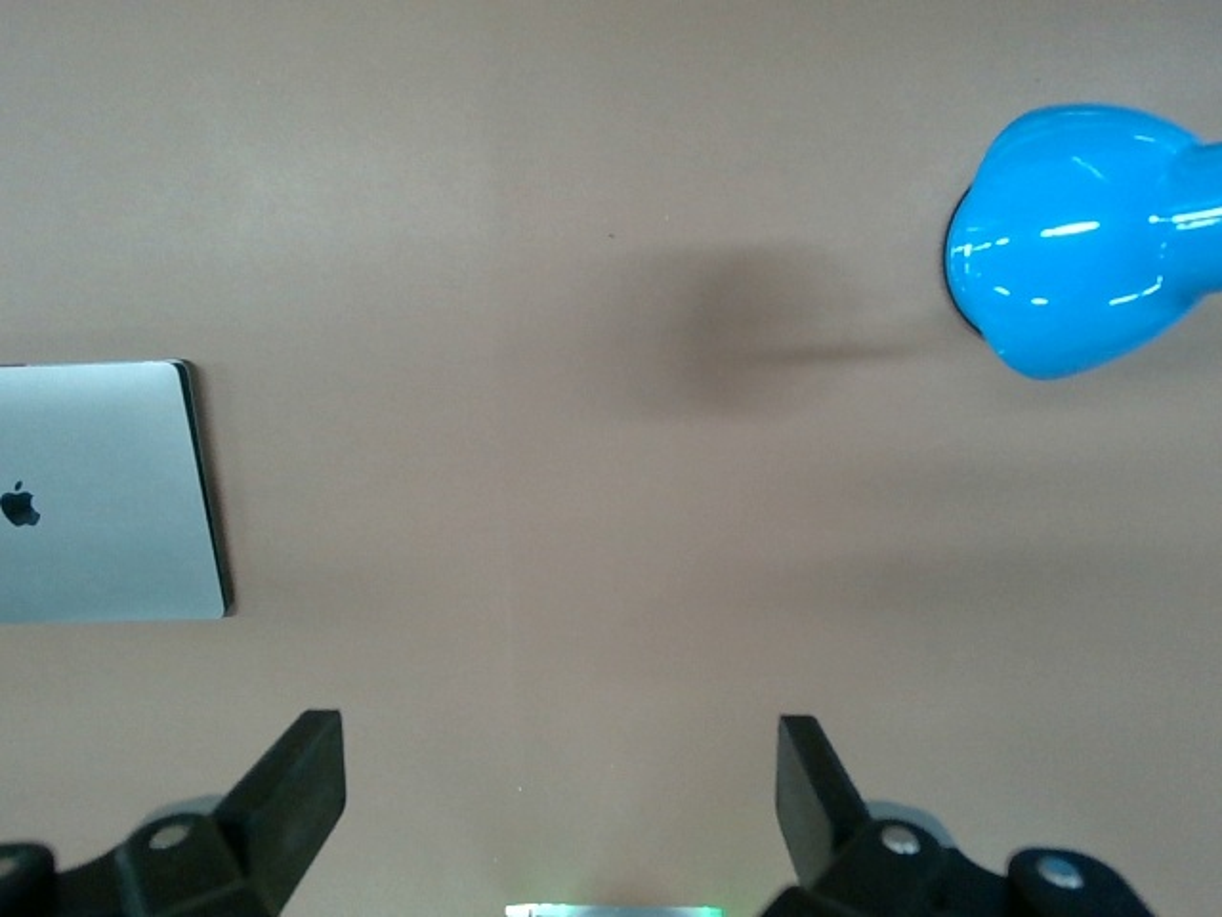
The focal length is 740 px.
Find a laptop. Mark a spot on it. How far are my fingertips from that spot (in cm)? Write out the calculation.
Where the fingertips would meet: at (567, 730), depth: about 16.4 cm
Laptop: at (107, 520), depth: about 58.5 cm
Ahead = object depth - fingertip depth = 58.5 - 16.4 = 42.1 cm
Right of the fingertips: about -39.5 cm
Down from the fingertips: about -1.3 cm
Total distance = sqrt(ahead^2 + right^2 + down^2) = sqrt(42.1^2 + (-39.5)^2 + (-1.3)^2) = 57.7 cm
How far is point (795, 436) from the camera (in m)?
0.562
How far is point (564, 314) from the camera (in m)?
0.548
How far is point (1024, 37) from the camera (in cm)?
49.8
